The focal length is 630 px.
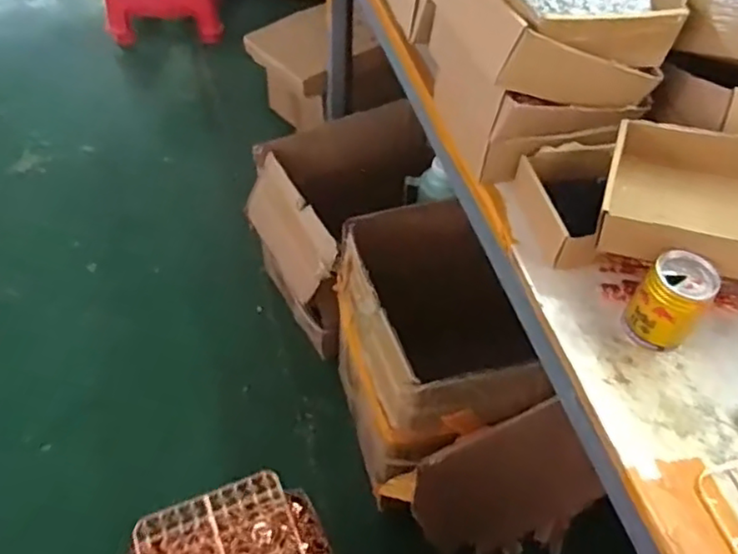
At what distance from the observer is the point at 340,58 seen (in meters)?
1.43

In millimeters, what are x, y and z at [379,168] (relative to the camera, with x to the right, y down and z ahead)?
(23, -234, 1369)

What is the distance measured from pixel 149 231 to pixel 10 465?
1.832 feet

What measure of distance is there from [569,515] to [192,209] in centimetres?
105.3

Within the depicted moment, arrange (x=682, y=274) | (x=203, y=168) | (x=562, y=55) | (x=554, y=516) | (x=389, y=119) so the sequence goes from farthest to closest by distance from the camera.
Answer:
(x=203, y=168), (x=389, y=119), (x=554, y=516), (x=562, y=55), (x=682, y=274)

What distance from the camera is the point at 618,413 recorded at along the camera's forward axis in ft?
1.91

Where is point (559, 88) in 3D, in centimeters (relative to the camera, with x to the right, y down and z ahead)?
(20.5, -20.3, 67.2)

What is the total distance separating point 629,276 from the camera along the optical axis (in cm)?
66.5

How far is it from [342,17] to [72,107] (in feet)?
3.17

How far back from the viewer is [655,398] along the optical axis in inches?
23.31

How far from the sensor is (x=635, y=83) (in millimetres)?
694

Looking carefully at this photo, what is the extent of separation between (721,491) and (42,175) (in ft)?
5.31

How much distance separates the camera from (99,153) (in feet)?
5.48

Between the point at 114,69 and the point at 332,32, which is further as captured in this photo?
the point at 114,69

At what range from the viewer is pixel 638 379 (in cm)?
60.5

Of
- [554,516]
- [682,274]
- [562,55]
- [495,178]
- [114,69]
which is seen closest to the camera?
[682,274]

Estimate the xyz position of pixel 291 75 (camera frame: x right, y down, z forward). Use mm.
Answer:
(-206, -538, 1702)

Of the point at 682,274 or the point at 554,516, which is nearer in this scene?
the point at 682,274

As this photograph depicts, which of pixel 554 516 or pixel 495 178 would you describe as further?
pixel 554 516

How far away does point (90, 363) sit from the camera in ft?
4.41

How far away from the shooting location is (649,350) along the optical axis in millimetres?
624

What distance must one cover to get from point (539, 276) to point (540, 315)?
5.1 centimetres

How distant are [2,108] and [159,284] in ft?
2.85
